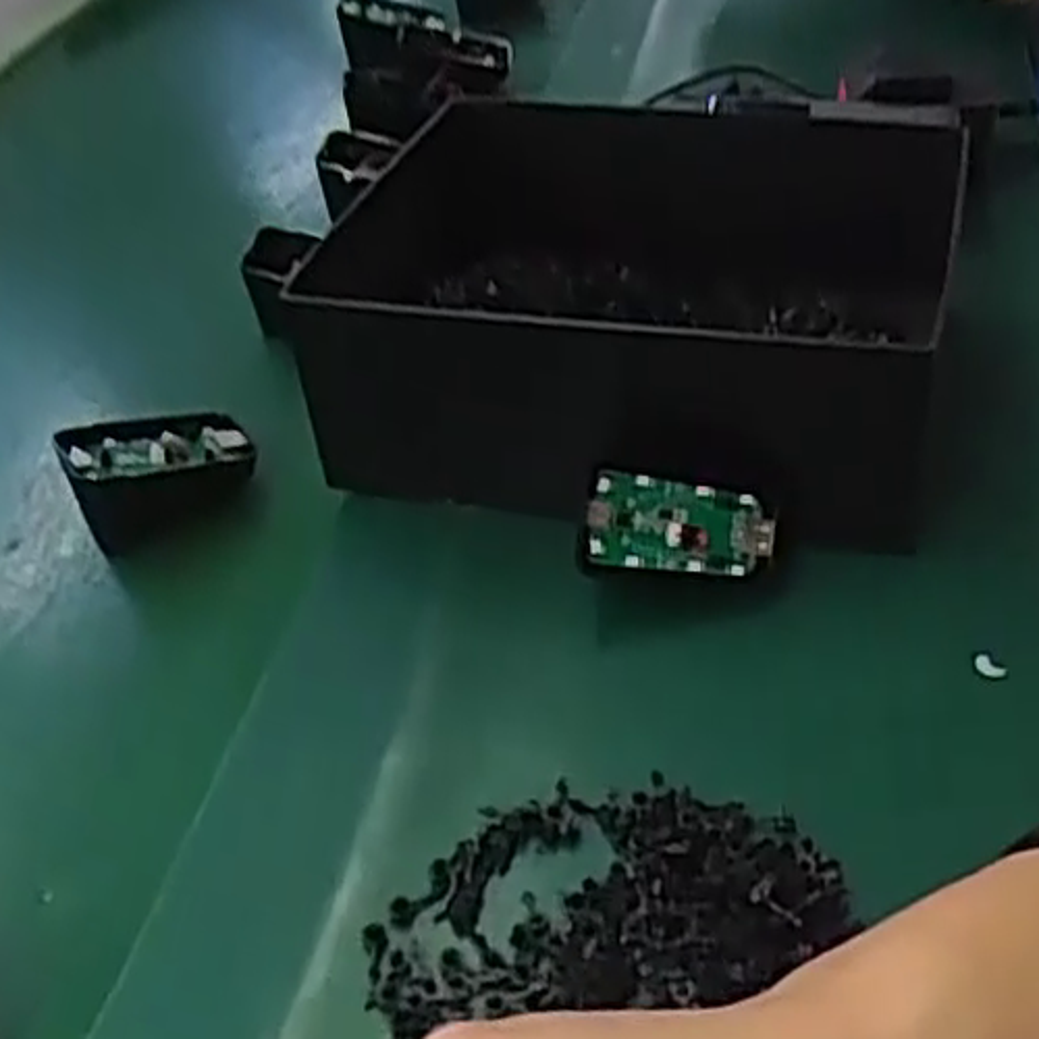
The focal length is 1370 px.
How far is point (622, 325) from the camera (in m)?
0.52
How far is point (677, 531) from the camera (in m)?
0.48
